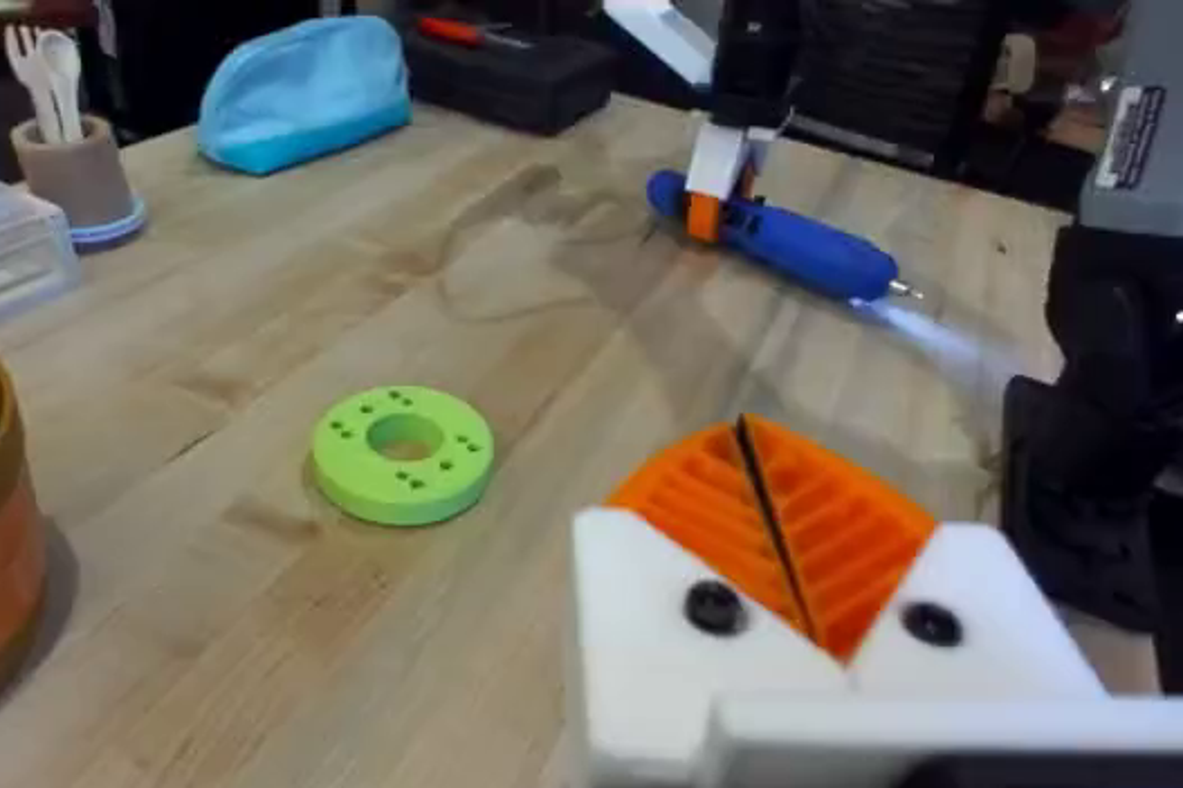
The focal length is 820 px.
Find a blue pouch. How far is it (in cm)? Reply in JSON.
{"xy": [306, 93], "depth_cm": 68.8}
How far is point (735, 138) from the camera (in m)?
0.596
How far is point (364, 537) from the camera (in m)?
0.374
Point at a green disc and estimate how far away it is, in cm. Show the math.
Location: (400, 436)
Endpoints: (313, 455), (492, 455)
Size in the image = 492 - 313 = 179 px
Actual size ≈ 8.5 cm
Distance = focal length * actual size / size in the image = 820 * 8.5 / 179 = 38.9 cm
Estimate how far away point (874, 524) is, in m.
0.138
